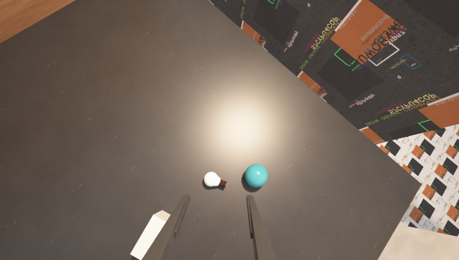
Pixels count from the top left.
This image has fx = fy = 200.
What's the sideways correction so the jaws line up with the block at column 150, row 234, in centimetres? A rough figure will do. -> I'd say 11 cm to the left.
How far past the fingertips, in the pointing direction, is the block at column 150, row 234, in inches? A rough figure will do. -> The block at column 150, row 234 is 5 in ahead.
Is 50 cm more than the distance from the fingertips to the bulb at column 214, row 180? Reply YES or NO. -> YES
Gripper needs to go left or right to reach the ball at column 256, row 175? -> I'm going with right.
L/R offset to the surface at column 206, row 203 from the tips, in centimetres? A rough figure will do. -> Best guess: 4 cm to the left.
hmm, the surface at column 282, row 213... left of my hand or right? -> The answer is right.
